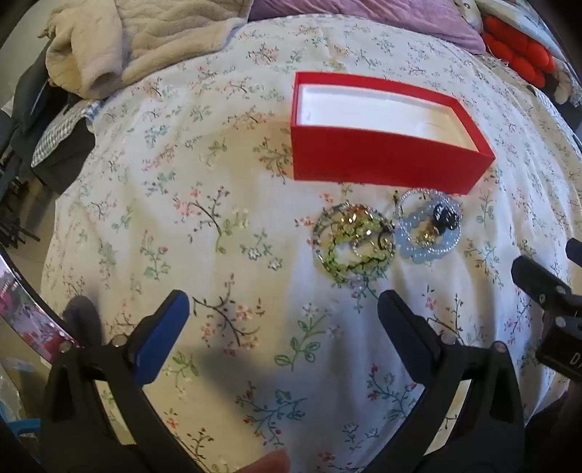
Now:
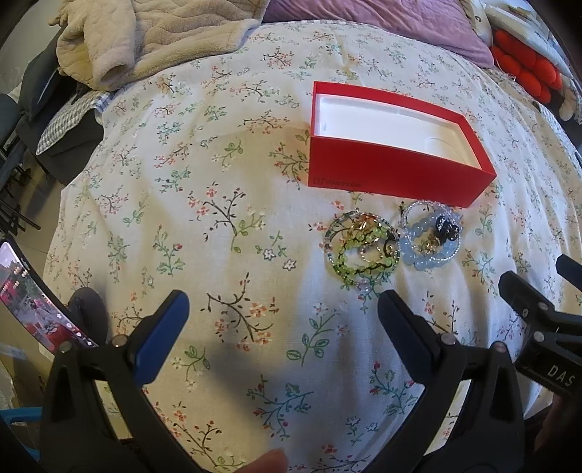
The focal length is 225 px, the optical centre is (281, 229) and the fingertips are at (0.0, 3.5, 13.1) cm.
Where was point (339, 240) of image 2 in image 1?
[328, 235]
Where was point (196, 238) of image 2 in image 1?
[181, 241]
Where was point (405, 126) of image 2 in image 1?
[395, 111]
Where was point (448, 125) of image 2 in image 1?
[441, 109]
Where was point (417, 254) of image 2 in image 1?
[414, 245]
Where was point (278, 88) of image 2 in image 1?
[263, 83]
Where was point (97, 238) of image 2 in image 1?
[88, 245]
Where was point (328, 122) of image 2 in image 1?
[312, 111]
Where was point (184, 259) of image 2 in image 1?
[169, 263]
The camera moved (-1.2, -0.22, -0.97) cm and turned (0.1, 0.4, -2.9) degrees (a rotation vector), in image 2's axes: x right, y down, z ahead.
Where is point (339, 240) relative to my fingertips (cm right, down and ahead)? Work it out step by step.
Same point in image 1: (328, 235)
Lens distortion: too large to triangulate
Depth ≈ 16.9 cm
Right of the camera ≈ 4.5 cm
Down from the camera ≈ 0.9 cm
Offset = (right, down, depth) - fingertips = (4.5, 0.9, 16.9) - (0.0, 3.5, 13.1) = (4.5, -2.6, 3.8) cm
Would closing now pinch that exact spot? no
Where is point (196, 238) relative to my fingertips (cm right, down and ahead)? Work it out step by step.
Same point in image 1: (181, 241)
Lens distortion: too large to triangulate
Depth ≈ 18.0 cm
Right of the camera ≈ -7.2 cm
Down from the camera ≈ 0.8 cm
Offset = (right, down, depth) - fingertips = (-7.2, 0.8, 18.0) - (0.0, 3.5, 13.1) = (-7.2, -2.7, 4.9) cm
Would closing now pinch that exact spot? no
